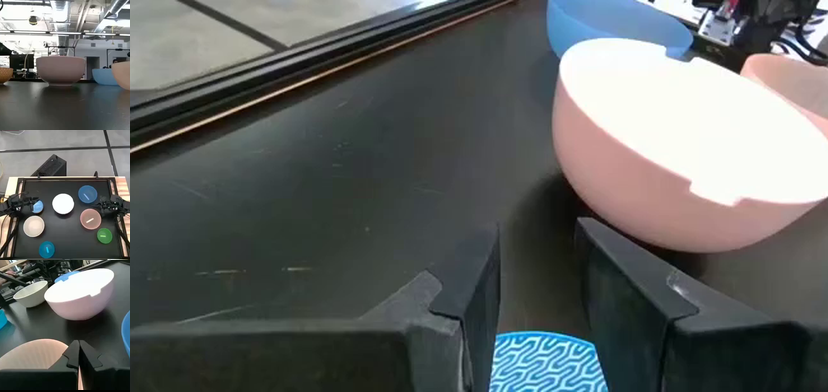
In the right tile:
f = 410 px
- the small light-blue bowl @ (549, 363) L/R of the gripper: Right
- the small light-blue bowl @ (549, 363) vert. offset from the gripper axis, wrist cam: 10.8 cm down
